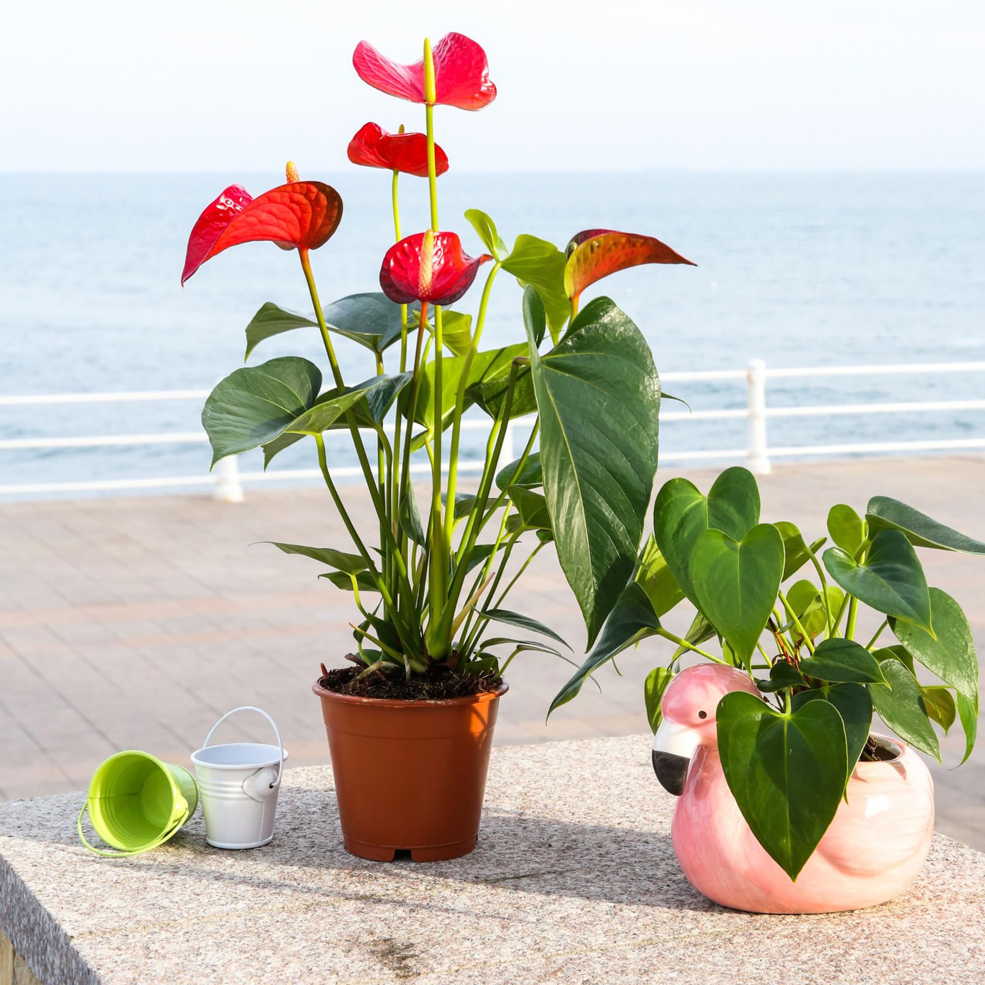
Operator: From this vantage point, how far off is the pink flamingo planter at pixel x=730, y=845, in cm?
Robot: 118.4 centimeters
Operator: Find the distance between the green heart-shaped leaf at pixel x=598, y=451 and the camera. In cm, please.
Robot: 113.8 centimeters
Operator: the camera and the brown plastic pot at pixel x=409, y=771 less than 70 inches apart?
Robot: Yep
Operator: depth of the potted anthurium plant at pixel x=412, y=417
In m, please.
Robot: 1.311 meters
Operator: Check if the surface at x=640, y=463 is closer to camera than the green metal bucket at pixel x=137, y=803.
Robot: Yep
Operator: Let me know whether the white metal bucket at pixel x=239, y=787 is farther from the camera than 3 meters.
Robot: Nope
